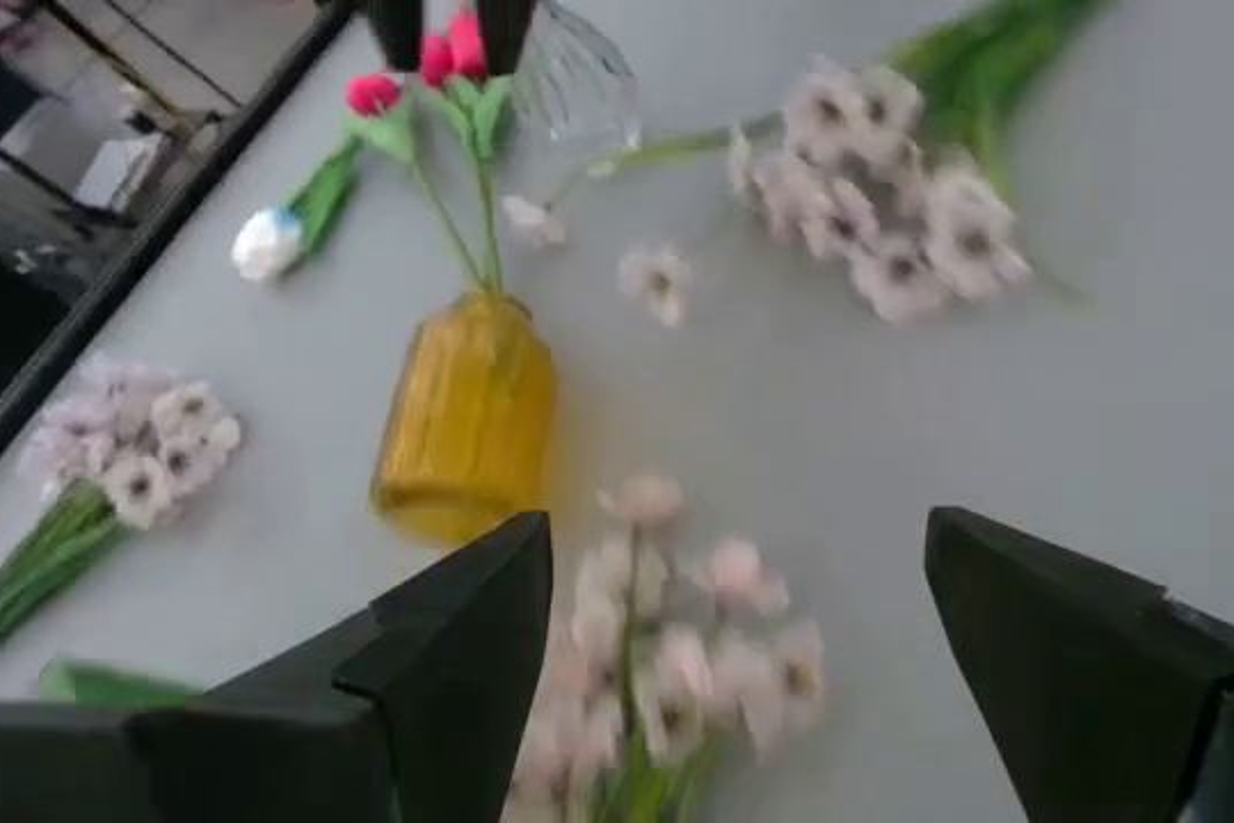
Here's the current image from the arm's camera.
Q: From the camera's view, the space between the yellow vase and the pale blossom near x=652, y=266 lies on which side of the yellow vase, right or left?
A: Right.
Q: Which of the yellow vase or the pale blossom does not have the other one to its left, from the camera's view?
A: The yellow vase.
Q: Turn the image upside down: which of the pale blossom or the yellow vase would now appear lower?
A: The pale blossom.
